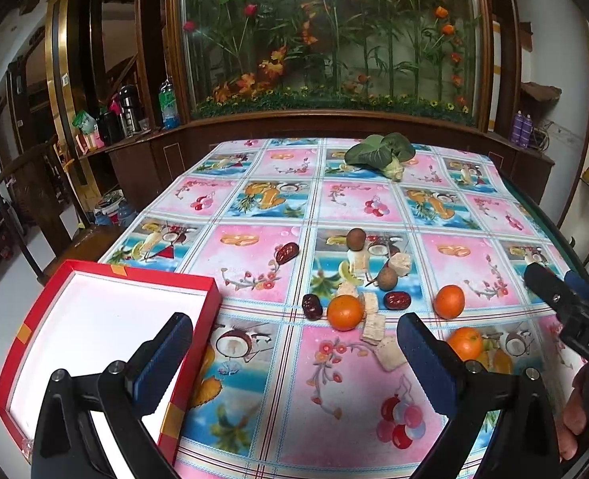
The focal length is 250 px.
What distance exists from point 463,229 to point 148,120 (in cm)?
171.5

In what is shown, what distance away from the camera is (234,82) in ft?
3.79

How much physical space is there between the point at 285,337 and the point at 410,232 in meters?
0.22

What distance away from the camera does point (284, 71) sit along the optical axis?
110.0 centimetres

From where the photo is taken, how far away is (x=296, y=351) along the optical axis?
0.20 meters

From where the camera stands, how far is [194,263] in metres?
0.29

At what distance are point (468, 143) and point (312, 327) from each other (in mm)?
1433

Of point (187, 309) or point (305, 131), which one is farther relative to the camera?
point (305, 131)

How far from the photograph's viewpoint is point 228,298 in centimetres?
24.6

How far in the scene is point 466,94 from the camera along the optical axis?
0.99 metres

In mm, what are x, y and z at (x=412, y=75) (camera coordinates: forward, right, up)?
(1030, 655, 919)

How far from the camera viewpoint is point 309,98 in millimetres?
1199

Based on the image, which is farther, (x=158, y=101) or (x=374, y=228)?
(x=158, y=101)

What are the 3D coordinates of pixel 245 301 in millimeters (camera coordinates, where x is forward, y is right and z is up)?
(243, -50, -63)

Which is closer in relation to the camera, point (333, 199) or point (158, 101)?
point (333, 199)

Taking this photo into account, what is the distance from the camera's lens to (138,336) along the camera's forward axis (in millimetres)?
192

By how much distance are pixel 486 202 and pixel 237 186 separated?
1.624 ft
